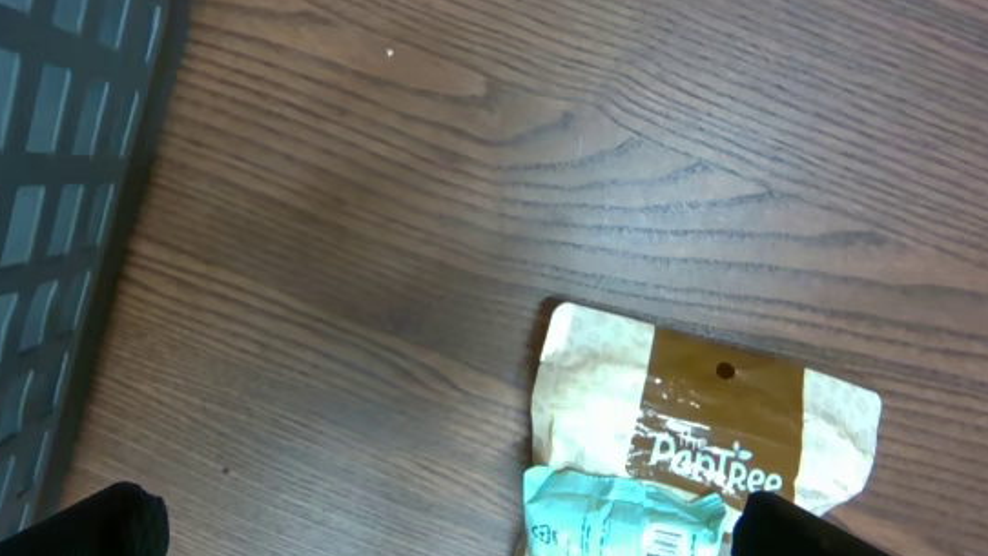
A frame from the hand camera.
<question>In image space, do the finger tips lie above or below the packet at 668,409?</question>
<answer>below</answer>
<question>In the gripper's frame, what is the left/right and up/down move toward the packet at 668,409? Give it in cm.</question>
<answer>9.3 centimetres to the right, then 7.1 centimetres down</answer>
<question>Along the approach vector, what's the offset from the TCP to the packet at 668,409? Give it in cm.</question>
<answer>13.0 centimetres</answer>
